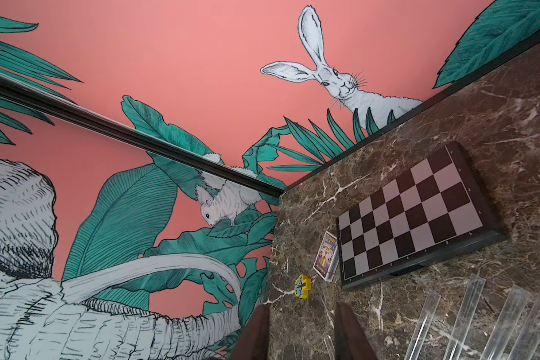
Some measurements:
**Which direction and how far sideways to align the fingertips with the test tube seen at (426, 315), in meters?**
right by 0.178

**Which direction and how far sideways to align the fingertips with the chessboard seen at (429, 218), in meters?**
right by 0.190

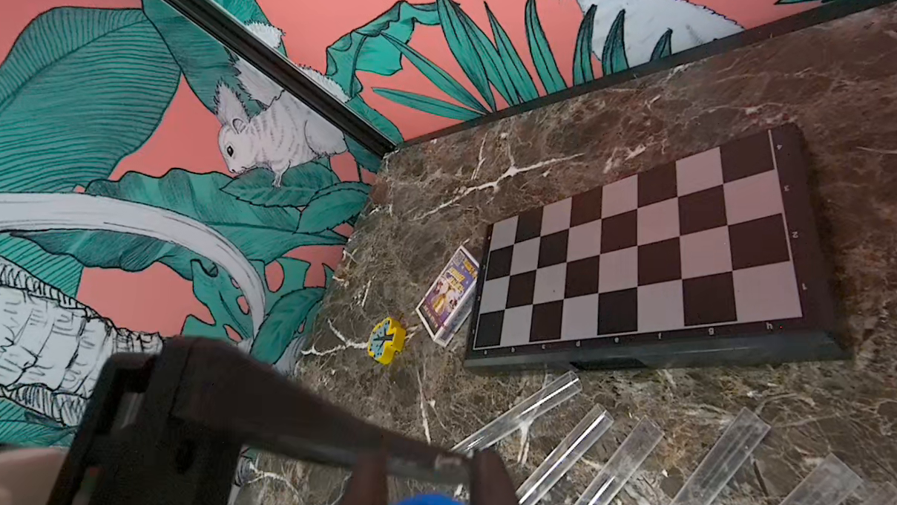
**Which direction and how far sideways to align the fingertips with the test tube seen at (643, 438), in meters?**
right by 0.149

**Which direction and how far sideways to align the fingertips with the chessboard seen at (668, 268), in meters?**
right by 0.172

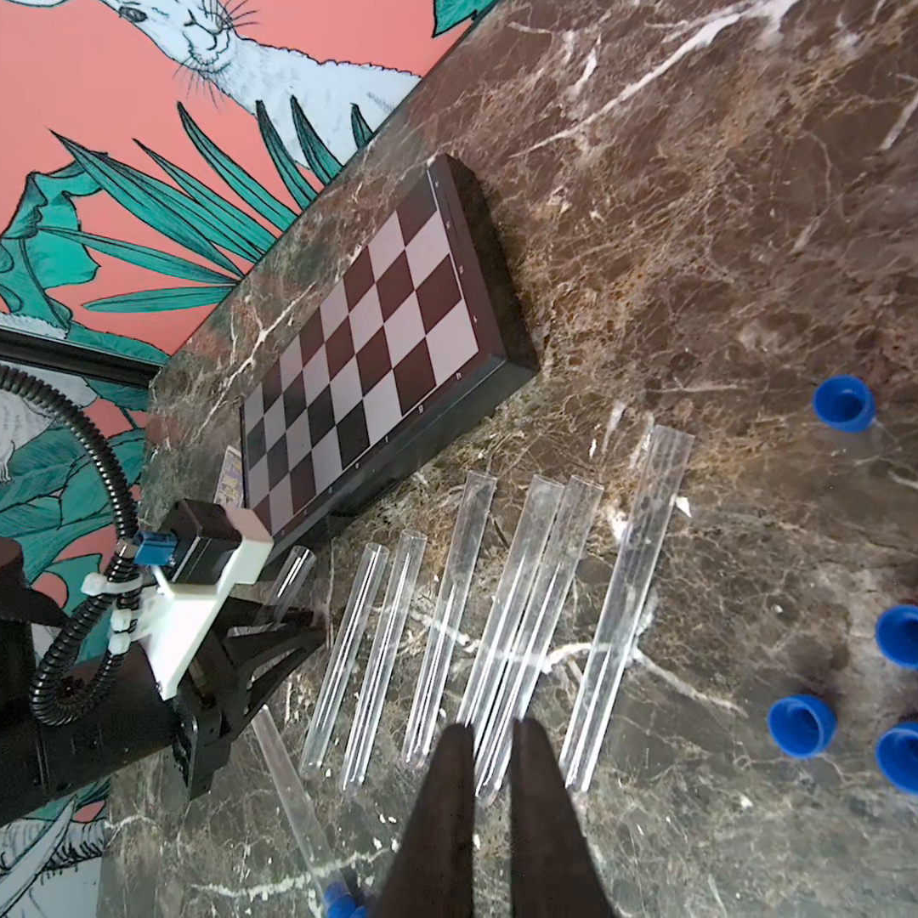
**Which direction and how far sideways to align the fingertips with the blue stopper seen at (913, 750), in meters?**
right by 0.120

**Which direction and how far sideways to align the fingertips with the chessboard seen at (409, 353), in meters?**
left by 0.045

